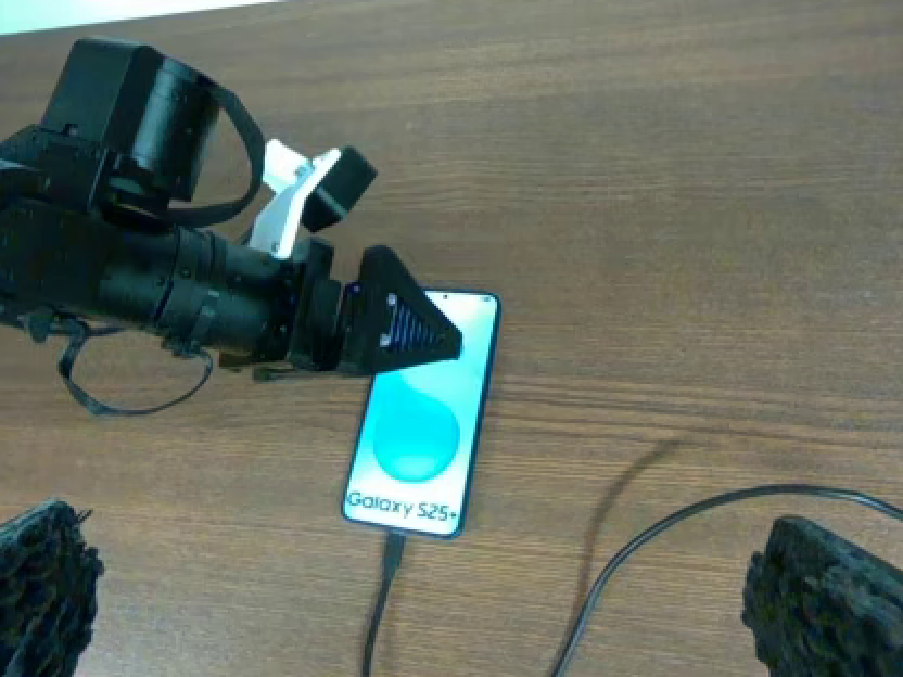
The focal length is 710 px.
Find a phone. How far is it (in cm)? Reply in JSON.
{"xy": [407, 491], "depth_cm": 42.4}
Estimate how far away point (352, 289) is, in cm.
35.1
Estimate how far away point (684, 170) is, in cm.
49.9
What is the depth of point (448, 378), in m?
0.451
